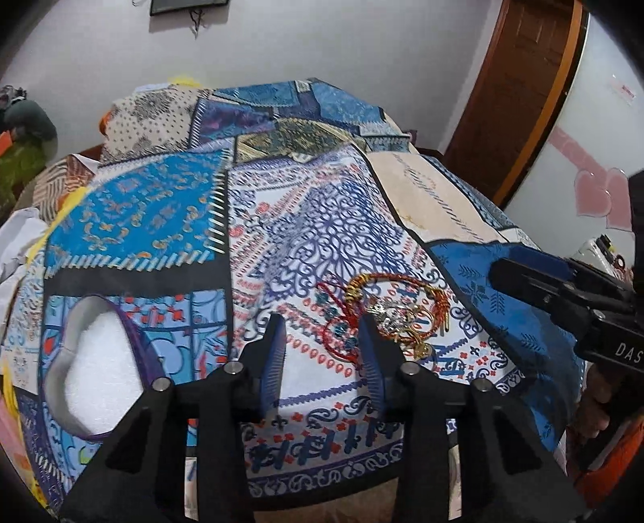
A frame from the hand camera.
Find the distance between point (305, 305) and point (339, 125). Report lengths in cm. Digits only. 53.3
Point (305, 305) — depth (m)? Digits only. 0.137
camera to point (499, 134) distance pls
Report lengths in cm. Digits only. 129.3
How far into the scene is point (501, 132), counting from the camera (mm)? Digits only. 1272
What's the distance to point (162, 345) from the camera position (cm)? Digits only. 13.7
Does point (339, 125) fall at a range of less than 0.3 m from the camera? No.
